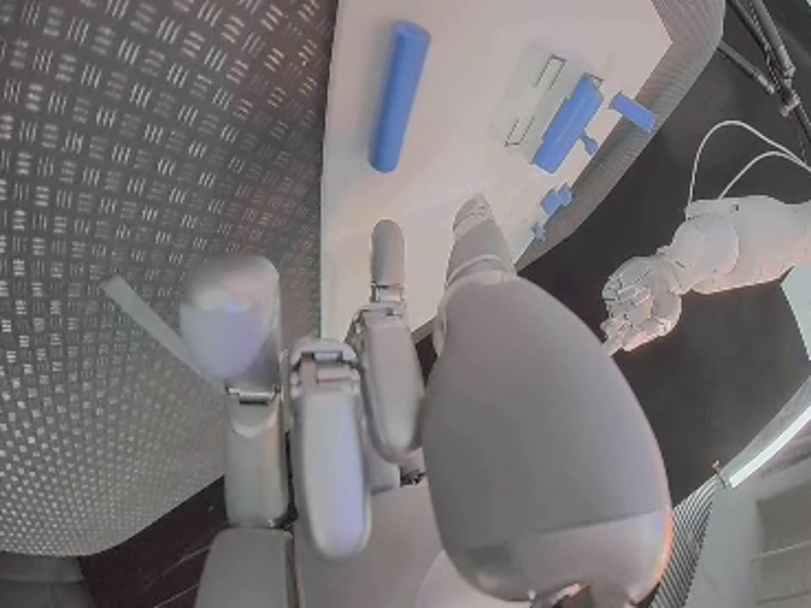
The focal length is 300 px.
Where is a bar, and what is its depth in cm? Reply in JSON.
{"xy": [398, 95], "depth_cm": 9.6}
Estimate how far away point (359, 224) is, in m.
0.161
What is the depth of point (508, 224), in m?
0.330
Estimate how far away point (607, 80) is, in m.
0.214
